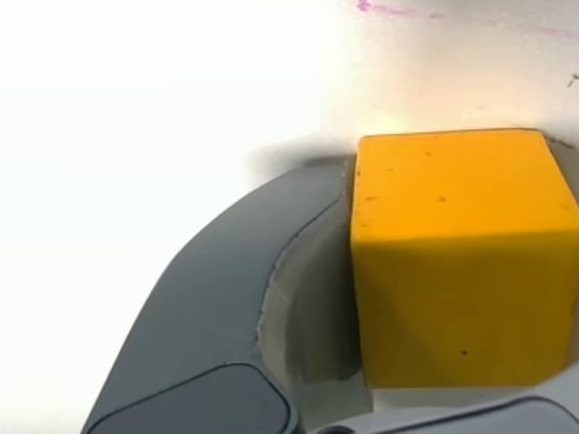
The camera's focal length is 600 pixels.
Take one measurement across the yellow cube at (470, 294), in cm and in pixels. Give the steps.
Actual size ≈ 5.4 cm
Edge pixels: (464, 131), (474, 387)
Size in the image = sqrt((474 - 464)^2 + (387 - 131)^2) = 256 px
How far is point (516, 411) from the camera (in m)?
0.064
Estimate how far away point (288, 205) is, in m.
0.111
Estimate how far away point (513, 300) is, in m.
0.106
